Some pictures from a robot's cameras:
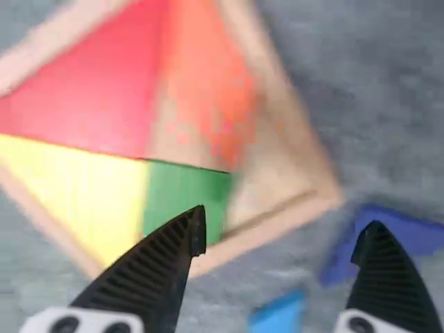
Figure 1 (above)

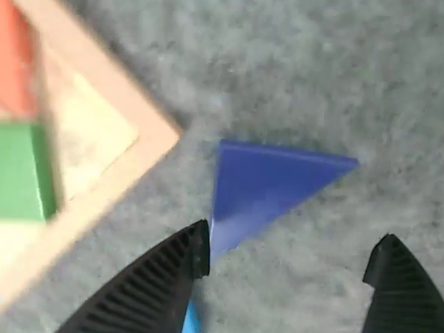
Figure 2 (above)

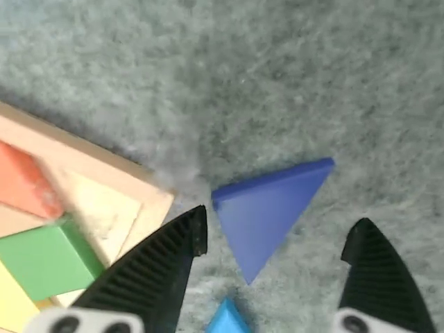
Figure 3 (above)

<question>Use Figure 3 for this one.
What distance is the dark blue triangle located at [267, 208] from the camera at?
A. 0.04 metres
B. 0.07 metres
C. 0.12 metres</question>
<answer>C</answer>
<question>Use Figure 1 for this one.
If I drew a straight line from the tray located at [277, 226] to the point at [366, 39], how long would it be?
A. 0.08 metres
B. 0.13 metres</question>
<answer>A</answer>
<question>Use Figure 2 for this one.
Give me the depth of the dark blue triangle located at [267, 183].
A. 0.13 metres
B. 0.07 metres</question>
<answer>A</answer>
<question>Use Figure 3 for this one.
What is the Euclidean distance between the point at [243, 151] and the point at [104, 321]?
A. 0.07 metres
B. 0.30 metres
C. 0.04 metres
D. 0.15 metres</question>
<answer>A</answer>
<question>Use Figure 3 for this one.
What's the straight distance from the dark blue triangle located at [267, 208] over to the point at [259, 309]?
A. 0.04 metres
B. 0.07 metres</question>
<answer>B</answer>
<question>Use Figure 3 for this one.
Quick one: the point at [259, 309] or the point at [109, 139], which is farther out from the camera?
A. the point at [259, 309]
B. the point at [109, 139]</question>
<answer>A</answer>
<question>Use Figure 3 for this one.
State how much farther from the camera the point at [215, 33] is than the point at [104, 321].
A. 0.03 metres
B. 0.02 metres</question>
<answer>A</answer>
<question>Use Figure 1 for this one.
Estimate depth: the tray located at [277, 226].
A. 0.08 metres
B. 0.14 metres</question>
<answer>B</answer>
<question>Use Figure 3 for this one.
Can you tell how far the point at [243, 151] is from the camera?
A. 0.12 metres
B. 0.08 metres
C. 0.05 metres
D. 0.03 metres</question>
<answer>A</answer>
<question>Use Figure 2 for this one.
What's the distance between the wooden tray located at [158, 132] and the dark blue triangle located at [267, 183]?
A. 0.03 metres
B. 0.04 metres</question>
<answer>B</answer>
